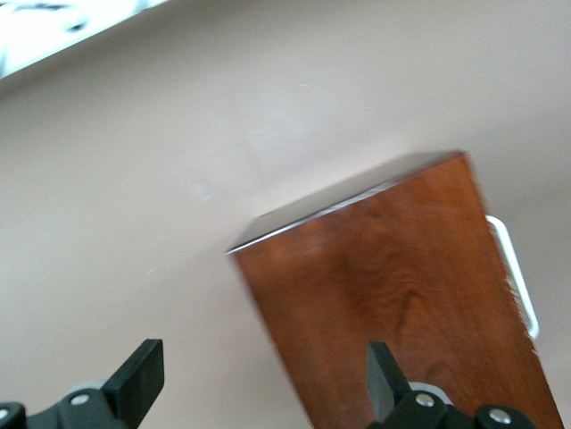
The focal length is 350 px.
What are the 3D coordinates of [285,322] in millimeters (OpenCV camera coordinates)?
(-3, 111, 370)

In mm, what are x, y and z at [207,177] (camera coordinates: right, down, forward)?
(-130, -66, 558)

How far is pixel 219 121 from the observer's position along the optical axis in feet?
1.785

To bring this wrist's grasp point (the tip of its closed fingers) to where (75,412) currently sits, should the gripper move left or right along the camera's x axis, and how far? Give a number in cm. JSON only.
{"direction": "left", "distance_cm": 5.1}

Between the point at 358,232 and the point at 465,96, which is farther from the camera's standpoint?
the point at 465,96

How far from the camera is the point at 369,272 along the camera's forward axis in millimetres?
358

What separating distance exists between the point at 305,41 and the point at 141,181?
34.0 centimetres

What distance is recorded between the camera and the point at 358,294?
36.2cm

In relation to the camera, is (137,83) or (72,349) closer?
(137,83)

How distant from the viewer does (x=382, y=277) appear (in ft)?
1.176

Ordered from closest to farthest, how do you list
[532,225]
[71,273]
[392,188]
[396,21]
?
[392,188] → [396,21] → [532,225] → [71,273]

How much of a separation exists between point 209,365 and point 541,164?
640 mm

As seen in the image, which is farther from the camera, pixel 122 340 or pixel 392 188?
pixel 122 340

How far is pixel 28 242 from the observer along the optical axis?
58.6cm

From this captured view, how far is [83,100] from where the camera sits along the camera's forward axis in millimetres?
546

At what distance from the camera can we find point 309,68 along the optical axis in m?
0.527

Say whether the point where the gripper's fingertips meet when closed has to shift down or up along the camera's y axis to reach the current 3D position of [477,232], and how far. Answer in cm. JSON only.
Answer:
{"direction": "up", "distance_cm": 4.8}

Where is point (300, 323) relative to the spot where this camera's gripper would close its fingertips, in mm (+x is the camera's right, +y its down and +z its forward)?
(23, 50, 205)

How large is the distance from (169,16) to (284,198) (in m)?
0.328

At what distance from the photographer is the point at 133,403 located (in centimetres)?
12.2

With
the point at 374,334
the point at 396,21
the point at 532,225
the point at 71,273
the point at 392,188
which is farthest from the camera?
the point at 71,273

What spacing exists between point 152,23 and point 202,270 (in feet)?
1.294

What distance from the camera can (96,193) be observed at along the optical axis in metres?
0.568

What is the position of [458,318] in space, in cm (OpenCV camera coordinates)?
(17.9, 10.5, 36.2)

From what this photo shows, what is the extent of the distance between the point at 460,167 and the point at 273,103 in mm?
306

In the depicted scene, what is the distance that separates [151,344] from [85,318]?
1.852 ft

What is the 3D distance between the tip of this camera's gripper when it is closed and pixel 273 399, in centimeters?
52.2
